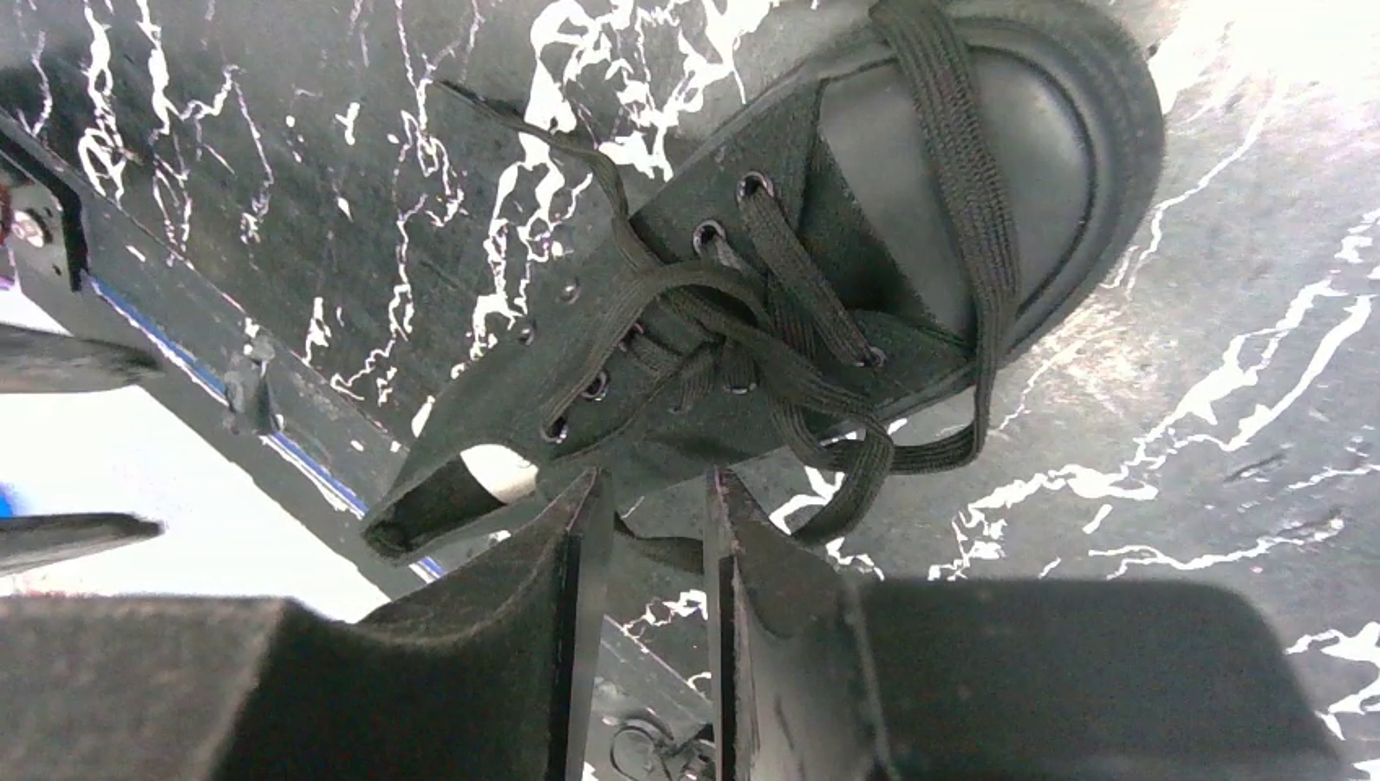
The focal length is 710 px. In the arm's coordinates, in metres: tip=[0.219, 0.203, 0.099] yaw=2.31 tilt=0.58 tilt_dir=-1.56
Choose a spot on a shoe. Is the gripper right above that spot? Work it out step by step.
Shoe: at (894, 220)
Going straight down, the gripper lands at: (724, 402)
Offset right in the picture ≈ 0.037 m
Offset up in the picture ≈ 0.051 m
Picture right, in the arm's axes = (cos(yaw), sin(yaw)) = (cos(2.31), sin(2.31)) = (-0.674, 0.739)
Picture up, in the arm's axes = (-sin(yaw), cos(yaw)) = (-0.739, -0.674)
Move = offset right · picture right + offset up · picture up = 0.037 · (-0.674, 0.739) + 0.051 · (-0.739, -0.674) = (-0.063, -0.007) m
Goal = tip + move = (0.219, 0.203) + (-0.063, -0.007) = (0.156, 0.196) m
Length of the move = √((-0.063)² + (-0.007)²) = 0.063 m
Lined up (within 0.02 m)? 0.063 ≥ 0.02, so no
